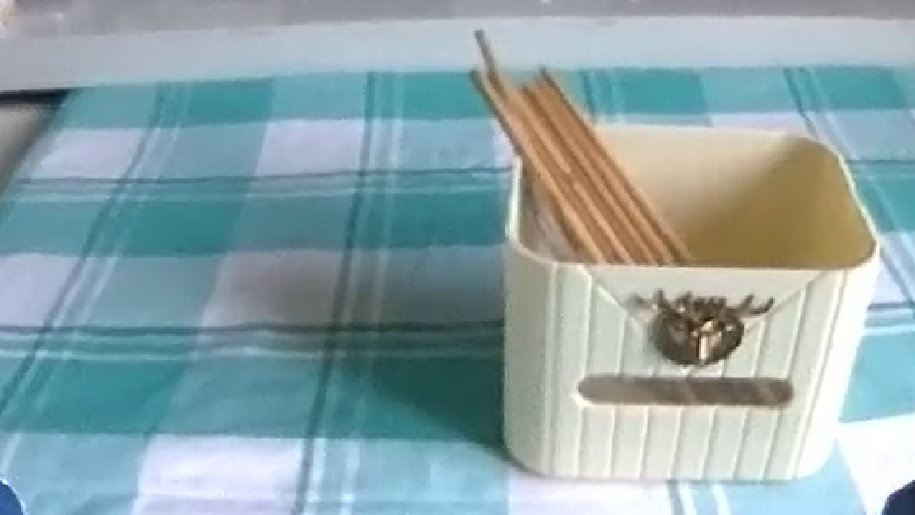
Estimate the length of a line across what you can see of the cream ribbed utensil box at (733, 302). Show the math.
True span ≈ 15.6 cm
Edges: (506, 302), (866, 302)
Apparent span = 866 - 506 = 360 px
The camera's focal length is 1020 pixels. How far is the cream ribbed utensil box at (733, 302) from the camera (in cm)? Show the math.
Distance = focal length · true span / apparent span = 1020 · 15.6 / 360 = 44.2 cm
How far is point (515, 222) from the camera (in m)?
0.45
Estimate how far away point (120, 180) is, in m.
0.73
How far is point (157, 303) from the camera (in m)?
0.60
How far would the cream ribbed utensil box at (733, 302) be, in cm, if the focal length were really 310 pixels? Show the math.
Distance = focal length · true span / apparent span = 310 · 15.6 / 360 = 13.4 cm
